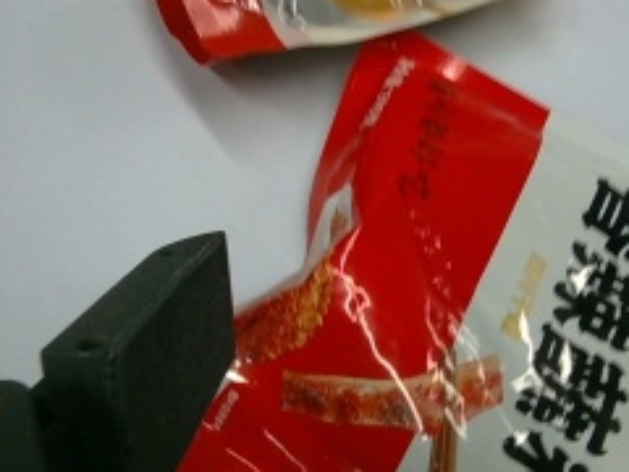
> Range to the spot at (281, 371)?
approximately 123mm
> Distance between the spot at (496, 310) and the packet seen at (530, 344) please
approximately 12mm
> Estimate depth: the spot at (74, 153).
approximately 182mm
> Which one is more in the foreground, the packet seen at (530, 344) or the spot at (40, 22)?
the packet seen at (530, 344)
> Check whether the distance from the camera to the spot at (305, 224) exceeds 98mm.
yes
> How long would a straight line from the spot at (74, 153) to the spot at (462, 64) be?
approximately 125mm
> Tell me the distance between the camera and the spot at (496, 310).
approximately 138mm
